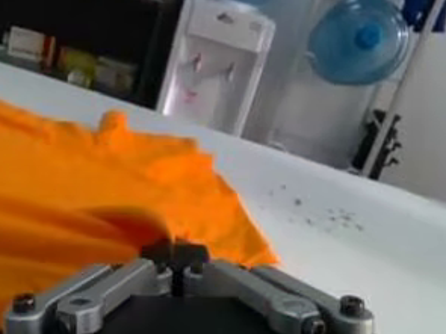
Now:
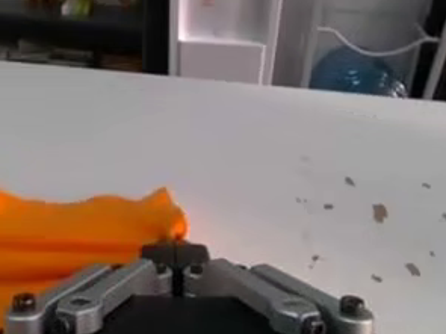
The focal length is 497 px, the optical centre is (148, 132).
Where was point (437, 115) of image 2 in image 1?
[336, 175]
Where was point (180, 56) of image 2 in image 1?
hidden
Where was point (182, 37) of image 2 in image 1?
hidden
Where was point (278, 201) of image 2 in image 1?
[246, 185]
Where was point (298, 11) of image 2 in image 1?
[256, 127]
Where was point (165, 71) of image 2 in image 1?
hidden
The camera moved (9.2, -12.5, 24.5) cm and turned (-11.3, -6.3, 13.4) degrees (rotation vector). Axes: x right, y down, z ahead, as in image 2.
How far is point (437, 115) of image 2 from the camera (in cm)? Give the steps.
In image 1: (336, 175)
Lens distortion: small
With the camera's turn undone = (336, 175) rotated by (11.3, 6.3, -13.4) degrees = (397, 23)
Shift in y = 23 - 115 = -92 px
Pixels from centre = 23 - 132 = -109 px
Depth = (focal length * move down - pixels from centre * move ahead) / shift = (497 * (-12.5) - (-109) * 24.5) / (-92) = (-6212.5 - (-2670.5)) / (-92) = -3542 / (-92) = 38.5 cm
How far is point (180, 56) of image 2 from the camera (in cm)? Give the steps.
In image 1: hidden, so can't triangulate
Depth by eye ~ 143.1 cm
